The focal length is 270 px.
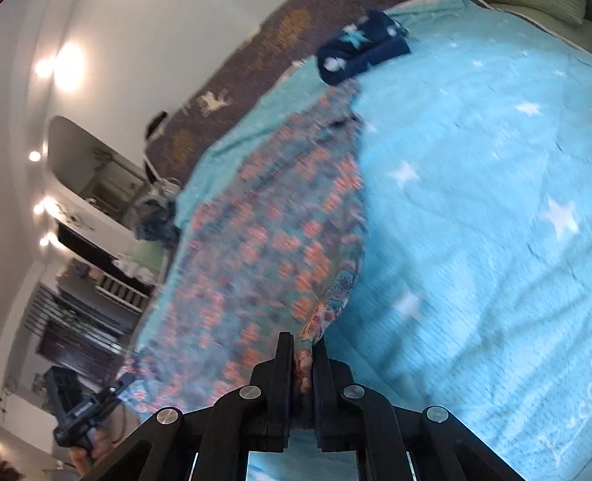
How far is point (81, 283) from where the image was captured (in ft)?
10.60

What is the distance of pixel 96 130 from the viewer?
5.359 feet

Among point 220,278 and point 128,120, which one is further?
point 128,120

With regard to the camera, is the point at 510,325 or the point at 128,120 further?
the point at 128,120

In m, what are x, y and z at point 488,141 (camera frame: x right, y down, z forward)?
(0.148, -0.082, 0.162)

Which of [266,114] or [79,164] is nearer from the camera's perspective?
[266,114]

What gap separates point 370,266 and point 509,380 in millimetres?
109

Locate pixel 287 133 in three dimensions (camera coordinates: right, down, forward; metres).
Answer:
(-0.018, -0.217, 0.515)

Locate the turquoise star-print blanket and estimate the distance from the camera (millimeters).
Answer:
[497,226], 120 millimeters

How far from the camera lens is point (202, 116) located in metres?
1.37

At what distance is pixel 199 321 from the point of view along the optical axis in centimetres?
30.9

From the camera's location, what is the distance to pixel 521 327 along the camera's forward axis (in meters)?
0.09

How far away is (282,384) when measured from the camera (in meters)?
0.07

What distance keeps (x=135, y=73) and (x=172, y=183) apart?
86.2 cm

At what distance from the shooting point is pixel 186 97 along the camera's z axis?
4.737 ft

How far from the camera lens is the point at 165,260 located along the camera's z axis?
144.0 centimetres

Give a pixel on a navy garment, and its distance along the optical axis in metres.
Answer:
[361, 47], 0.413 metres

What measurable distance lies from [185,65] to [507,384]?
181.4 cm

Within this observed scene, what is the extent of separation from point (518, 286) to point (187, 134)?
1.67 meters
